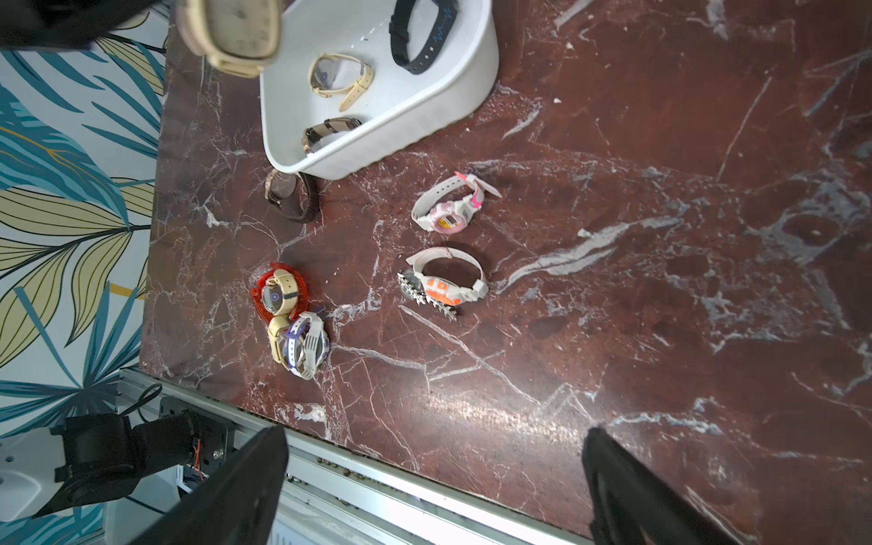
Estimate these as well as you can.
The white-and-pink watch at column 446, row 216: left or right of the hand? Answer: right
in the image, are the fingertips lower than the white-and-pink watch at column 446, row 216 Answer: yes
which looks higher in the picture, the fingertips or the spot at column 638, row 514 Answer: the fingertips
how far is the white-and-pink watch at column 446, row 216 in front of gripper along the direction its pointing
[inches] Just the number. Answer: 7.2
